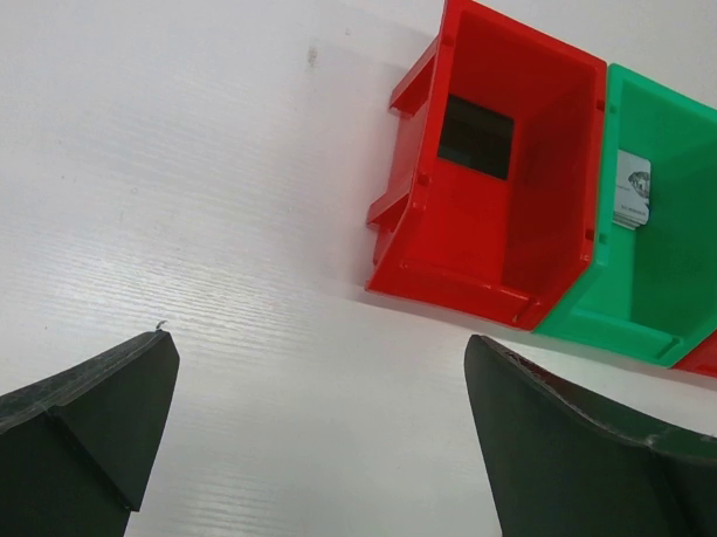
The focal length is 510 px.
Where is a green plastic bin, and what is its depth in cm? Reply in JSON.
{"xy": [653, 297], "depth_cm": 38.7}
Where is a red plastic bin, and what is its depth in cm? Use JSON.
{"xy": [483, 213], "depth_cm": 37.2}
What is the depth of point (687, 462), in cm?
5.7
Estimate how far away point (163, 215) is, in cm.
30.8
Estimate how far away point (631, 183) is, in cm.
40.4
